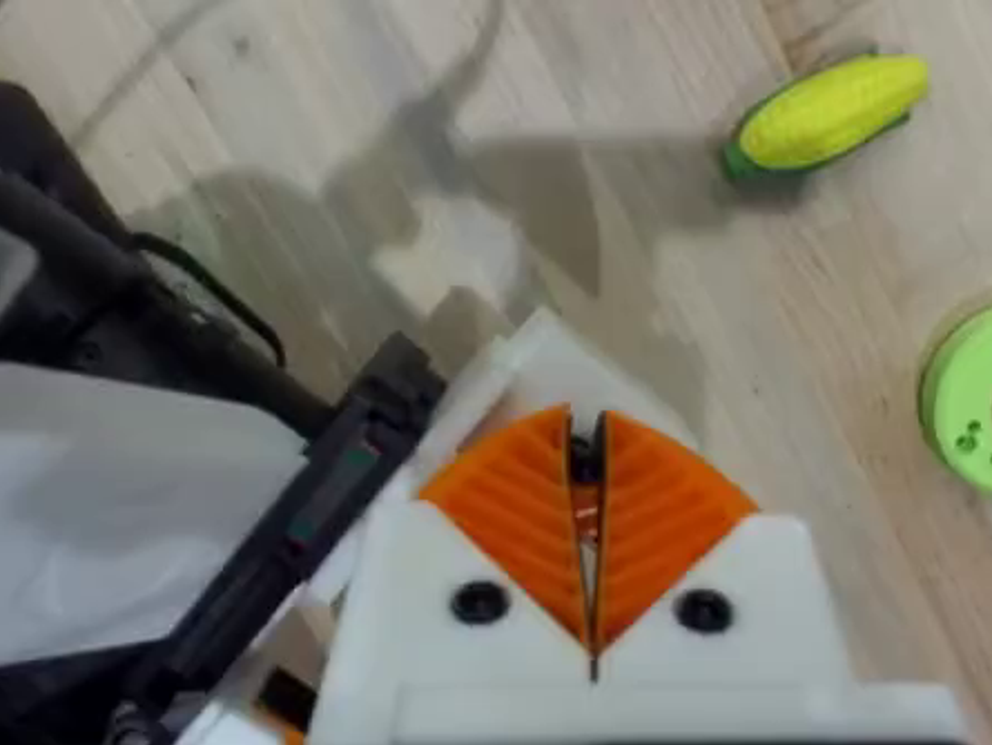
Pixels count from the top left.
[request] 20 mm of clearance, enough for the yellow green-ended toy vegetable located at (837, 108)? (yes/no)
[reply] No.
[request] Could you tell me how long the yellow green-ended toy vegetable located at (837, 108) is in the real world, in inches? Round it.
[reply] 3
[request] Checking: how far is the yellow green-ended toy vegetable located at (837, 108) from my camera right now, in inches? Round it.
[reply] 13
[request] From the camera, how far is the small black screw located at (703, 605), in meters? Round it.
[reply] 0.13
